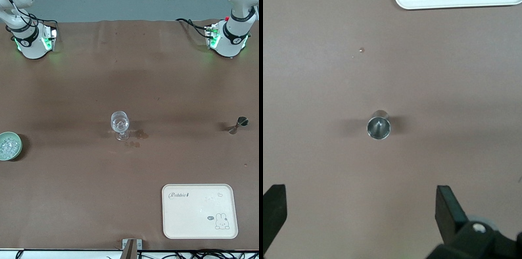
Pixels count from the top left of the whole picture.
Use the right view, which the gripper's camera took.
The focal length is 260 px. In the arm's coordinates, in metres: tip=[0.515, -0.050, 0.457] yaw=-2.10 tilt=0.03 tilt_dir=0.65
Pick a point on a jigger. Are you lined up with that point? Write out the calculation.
Jigger: at (378, 125)
Where the gripper would land: (377, 121)
Error right in the picture ≈ 0.002 m
Error up in the picture ≈ -0.007 m
Picture right, in the arm's axes = (cos(yaw), sin(yaw)) = (cos(-2.10), sin(-2.10)) = (-0.505, -0.863)
Picture up, in the arm's axes = (-sin(yaw), cos(yaw)) = (0.863, -0.505)
Move = error right * picture right + error up * picture up = 0.002 * (-0.505, -0.863) + (-0.007) * (0.863, -0.505) = (-0.007, 0.002) m
Goal = tip + move = (0.515, -0.050) + (-0.007, 0.002) = (0.508, -0.048) m
Distance to move = sqrt((-0.007)^2 + 0.002^2) = 0.007 m
Lined up (within 0.02 m)? 0.007 < 0.02, so yes
